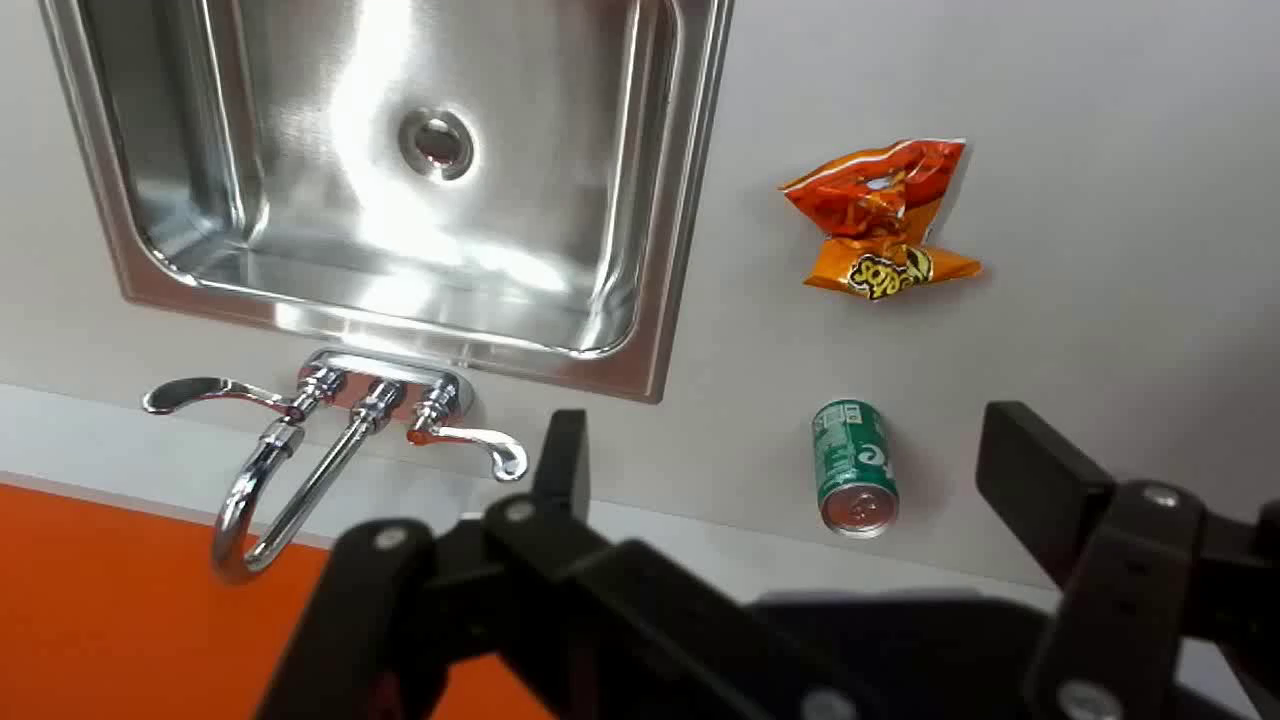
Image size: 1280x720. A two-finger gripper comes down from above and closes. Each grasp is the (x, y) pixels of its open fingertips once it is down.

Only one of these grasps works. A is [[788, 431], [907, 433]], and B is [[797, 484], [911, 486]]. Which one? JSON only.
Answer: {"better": "B", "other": "misses"}

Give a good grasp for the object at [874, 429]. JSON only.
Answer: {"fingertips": [[802, 482], [907, 472]]}

